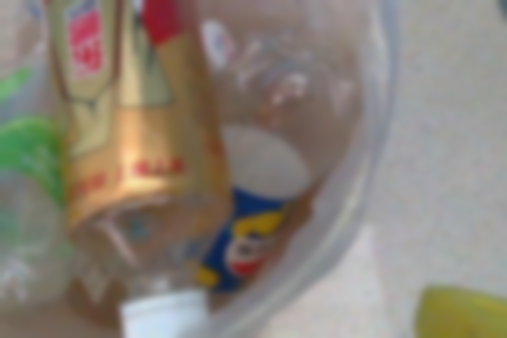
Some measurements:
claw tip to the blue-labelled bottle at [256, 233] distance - 13 cm
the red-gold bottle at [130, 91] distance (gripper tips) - 8 cm
